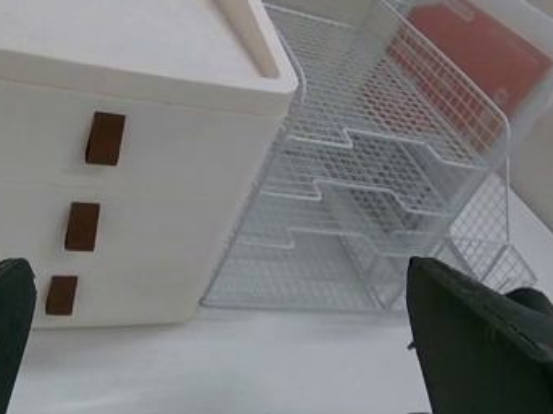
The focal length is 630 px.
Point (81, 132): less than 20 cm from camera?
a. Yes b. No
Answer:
b
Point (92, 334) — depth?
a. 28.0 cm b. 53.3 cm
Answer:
b
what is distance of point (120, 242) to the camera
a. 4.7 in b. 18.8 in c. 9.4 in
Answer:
b
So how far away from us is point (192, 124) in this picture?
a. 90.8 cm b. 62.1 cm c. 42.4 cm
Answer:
c
